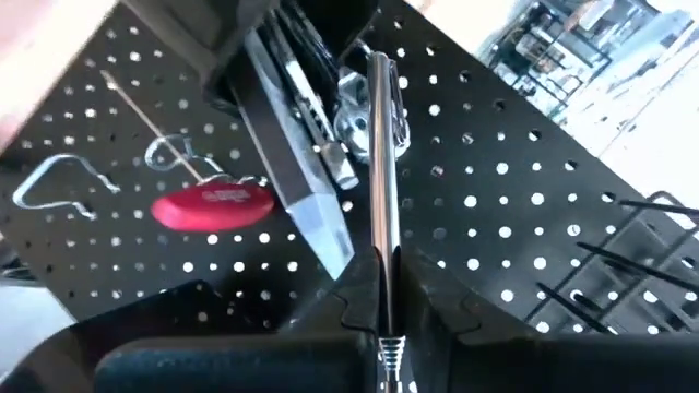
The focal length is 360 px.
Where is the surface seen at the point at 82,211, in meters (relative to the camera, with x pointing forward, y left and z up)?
(0.240, 0.183, -0.009)

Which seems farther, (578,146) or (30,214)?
(30,214)

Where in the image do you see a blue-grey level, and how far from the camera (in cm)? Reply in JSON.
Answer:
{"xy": [296, 174], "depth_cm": 15.6}

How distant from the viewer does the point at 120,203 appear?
237mm

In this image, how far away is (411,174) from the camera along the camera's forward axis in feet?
0.682

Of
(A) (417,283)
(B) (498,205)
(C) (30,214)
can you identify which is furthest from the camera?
(C) (30,214)

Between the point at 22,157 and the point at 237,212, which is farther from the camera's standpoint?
the point at 22,157

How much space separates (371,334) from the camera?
0.192 feet

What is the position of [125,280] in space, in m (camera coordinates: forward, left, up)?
(0.234, 0.150, -0.055)

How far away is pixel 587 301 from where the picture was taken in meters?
0.192

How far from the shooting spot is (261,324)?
0.219 metres

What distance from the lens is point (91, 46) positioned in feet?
0.795

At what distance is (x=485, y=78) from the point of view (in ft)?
0.666

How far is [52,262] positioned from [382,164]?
0.867 feet

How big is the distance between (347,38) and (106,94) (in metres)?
0.170

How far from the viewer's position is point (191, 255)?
228 mm

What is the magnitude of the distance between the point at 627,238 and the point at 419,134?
4.94 inches

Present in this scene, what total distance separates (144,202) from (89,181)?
0.149 feet

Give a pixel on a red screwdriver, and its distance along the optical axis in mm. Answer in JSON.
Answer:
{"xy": [214, 205], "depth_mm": 166}
